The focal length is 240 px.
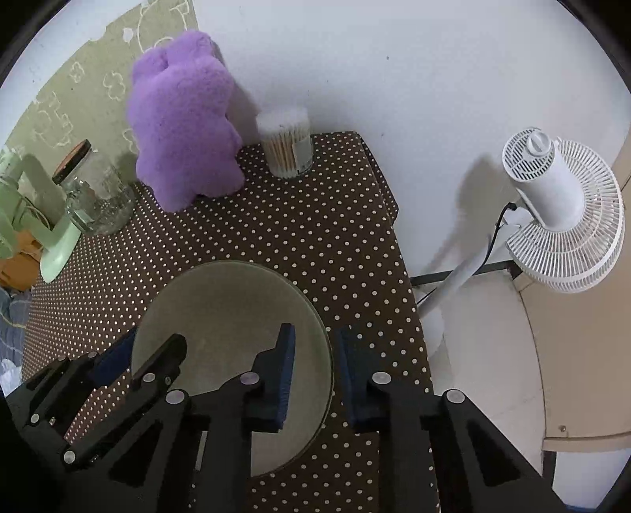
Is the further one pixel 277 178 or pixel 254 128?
pixel 254 128

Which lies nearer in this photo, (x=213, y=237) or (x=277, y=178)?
(x=213, y=237)

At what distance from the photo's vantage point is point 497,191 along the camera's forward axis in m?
0.45

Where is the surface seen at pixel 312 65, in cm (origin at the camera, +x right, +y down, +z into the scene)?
(-0.1, -25.7, 22.6)

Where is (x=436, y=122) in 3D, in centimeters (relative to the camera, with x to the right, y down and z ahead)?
(19.9, -24.0, 30.4)

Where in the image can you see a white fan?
(560,209)

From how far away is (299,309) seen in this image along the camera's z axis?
12.3 centimetres

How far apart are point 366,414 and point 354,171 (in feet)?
0.84

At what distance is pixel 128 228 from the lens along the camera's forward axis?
0.875ft

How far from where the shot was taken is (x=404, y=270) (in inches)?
8.00

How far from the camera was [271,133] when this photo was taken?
21.4 cm

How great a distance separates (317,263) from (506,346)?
1.04 meters

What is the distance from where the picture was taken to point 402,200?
0.48 meters

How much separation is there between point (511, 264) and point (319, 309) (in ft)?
3.80

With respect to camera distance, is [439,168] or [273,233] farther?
[439,168]

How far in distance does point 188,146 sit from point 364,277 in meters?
0.21

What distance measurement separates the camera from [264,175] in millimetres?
275

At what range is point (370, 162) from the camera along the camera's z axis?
0.31 metres
